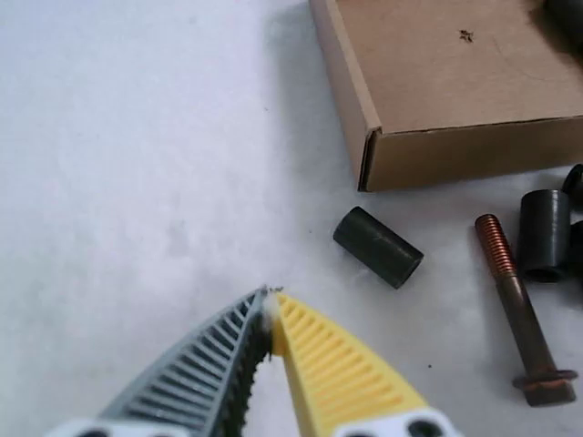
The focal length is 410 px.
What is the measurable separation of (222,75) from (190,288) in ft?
0.443

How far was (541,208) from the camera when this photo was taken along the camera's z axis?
0.173 metres

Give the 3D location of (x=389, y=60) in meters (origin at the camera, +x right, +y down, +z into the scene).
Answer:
(0.055, -0.089, 0.234)

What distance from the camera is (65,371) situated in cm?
17.4

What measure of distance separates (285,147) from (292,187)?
0.026 m

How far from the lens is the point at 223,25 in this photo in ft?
0.891

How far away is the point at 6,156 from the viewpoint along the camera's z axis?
0.775ft

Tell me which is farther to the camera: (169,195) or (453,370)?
(169,195)

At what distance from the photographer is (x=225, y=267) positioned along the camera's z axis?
0.190 meters

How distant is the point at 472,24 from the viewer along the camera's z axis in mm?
241

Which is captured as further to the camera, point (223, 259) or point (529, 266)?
point (223, 259)

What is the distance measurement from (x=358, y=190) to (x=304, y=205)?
27 millimetres

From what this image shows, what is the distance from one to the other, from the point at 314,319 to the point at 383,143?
8.1cm

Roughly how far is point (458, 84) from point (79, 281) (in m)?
0.217

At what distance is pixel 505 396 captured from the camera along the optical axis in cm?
15.4

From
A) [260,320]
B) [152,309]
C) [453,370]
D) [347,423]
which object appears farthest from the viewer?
[152,309]

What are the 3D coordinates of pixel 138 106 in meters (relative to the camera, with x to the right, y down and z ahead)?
(-0.092, -0.066, 0.245)

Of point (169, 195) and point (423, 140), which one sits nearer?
point (423, 140)

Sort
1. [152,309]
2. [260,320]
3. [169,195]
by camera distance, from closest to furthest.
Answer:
[260,320], [152,309], [169,195]

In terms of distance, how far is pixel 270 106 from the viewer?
23.5 cm

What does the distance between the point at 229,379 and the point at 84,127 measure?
205mm

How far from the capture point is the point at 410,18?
247 millimetres

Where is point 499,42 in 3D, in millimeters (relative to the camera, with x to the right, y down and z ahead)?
(117, -99, 233)
